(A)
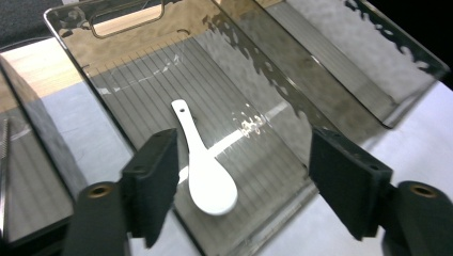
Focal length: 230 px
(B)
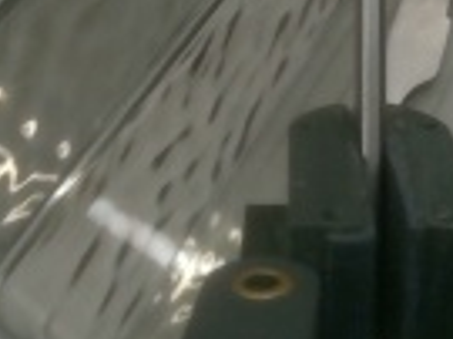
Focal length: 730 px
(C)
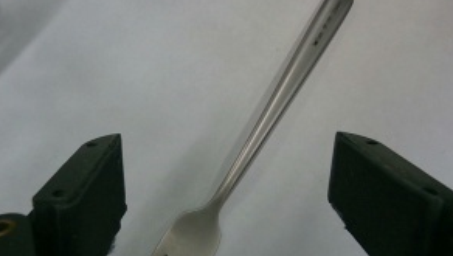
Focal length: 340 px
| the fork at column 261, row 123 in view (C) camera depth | 16 cm |
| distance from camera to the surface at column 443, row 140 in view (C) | 17 cm |
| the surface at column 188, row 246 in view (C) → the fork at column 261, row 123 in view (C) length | 6 cm |
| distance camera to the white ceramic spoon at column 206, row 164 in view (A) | 23 cm |
